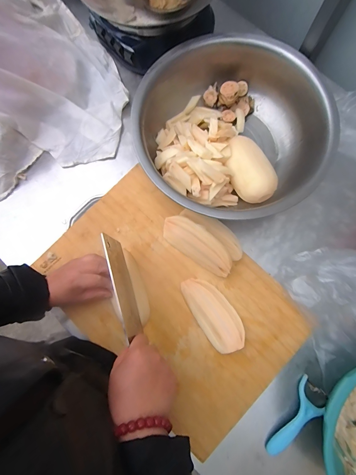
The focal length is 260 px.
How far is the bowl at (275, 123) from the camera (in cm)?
50.6
